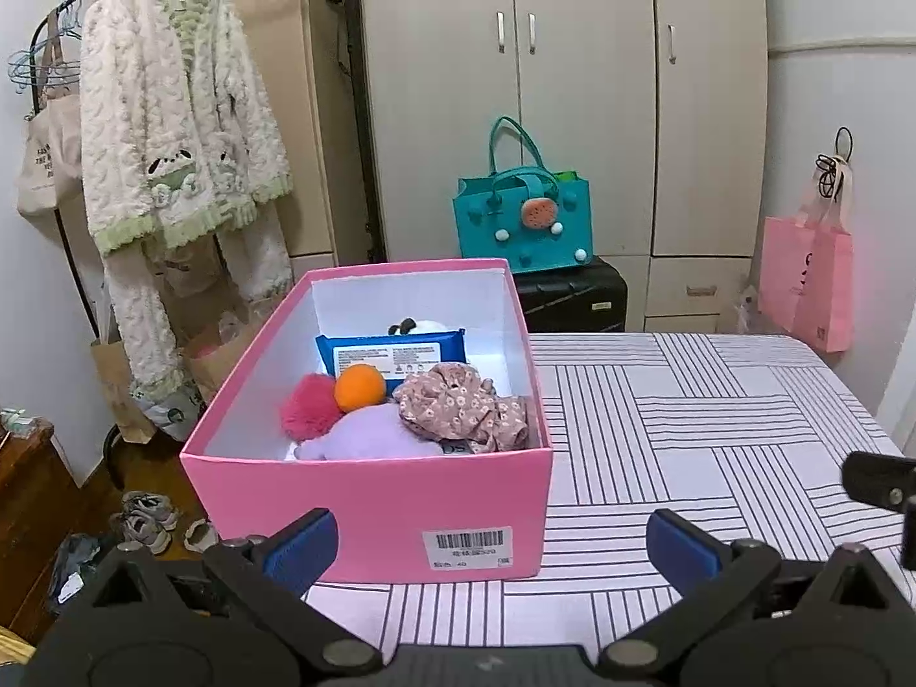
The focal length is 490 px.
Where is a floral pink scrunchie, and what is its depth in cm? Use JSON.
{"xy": [461, 409], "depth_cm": 33.4}
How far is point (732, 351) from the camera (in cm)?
52.8
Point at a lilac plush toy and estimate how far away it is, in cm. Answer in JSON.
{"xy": [367, 438], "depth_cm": 33.2}
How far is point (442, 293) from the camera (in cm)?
48.2
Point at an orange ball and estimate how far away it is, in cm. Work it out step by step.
Pixel: (359, 387)
Edges: (334, 393), (383, 379)
Apparent size = √((383 − 334)² + (393 − 379)²) = 51 px
Real size ≈ 4.1 cm
Distance from the camera = focal length × real size / apparent size = 490 × 4.1 / 51 = 39.4 cm
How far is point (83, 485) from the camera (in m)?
1.12
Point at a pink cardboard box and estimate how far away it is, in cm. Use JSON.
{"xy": [377, 512], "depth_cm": 24.8}
